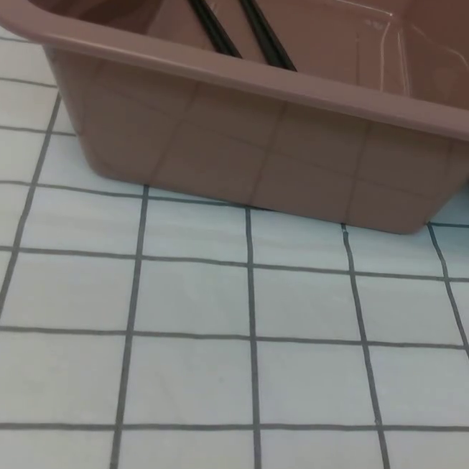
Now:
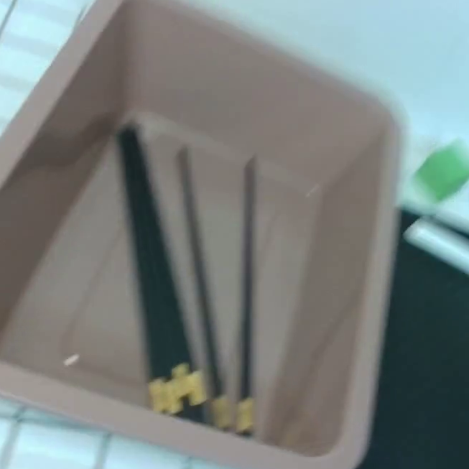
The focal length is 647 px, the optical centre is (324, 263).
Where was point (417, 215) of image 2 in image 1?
out of view
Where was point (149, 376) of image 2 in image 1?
hidden
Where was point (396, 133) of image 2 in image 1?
out of view
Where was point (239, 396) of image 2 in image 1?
hidden
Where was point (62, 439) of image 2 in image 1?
[198, 217]
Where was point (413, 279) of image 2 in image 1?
out of view
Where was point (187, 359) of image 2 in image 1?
hidden
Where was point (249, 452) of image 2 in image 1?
[433, 112]
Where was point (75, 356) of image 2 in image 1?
hidden
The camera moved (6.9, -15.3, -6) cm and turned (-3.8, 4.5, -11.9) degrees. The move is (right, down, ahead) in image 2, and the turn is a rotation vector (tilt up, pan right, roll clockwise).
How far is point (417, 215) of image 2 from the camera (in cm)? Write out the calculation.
Match in image 1: out of view, so can't triangulate
Depth by eye ≈ 58.5 cm
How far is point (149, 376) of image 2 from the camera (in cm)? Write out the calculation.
Match in image 1: hidden, so can't triangulate
Depth by eye ≈ 39.9 cm
